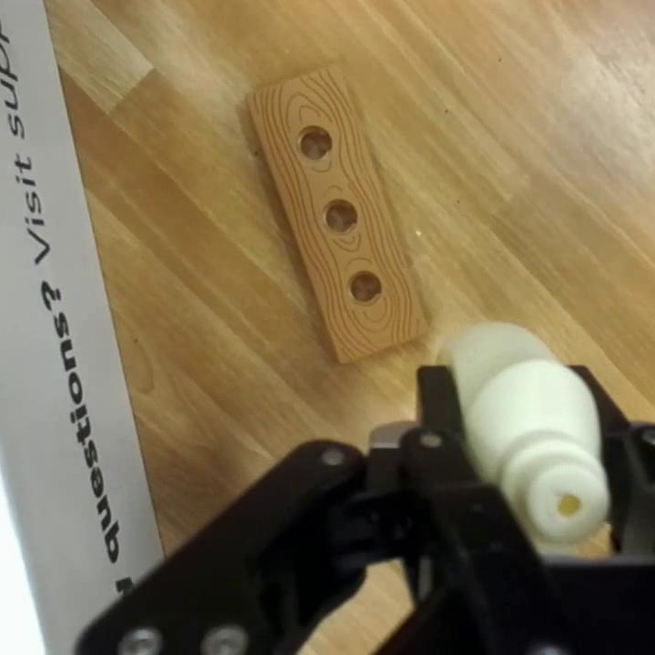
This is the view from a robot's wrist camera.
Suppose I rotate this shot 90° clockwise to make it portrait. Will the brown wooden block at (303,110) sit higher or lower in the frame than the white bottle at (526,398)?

higher

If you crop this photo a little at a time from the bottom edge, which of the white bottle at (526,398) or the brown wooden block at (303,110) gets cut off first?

the white bottle

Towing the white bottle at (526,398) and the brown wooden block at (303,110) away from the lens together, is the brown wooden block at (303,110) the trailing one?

no

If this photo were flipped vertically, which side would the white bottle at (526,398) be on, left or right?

right

